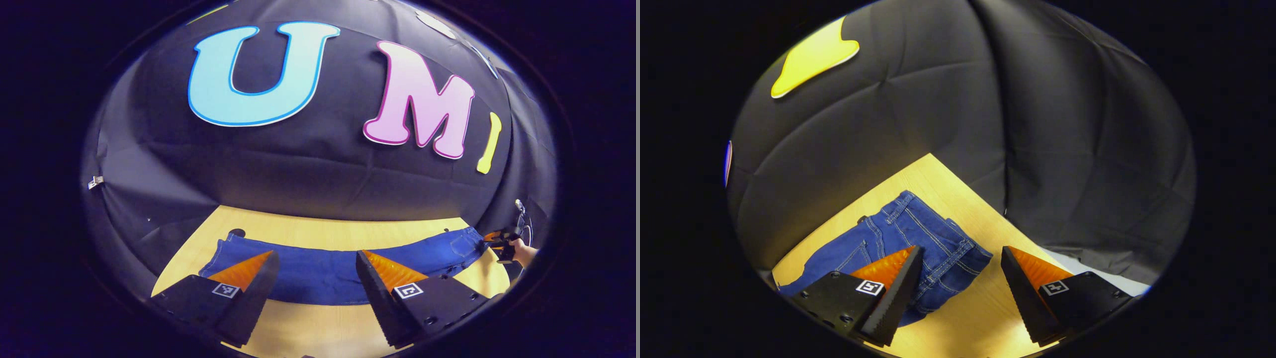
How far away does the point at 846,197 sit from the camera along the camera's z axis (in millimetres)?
316

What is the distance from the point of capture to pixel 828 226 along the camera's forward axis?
30.6cm

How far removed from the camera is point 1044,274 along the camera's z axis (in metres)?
0.084
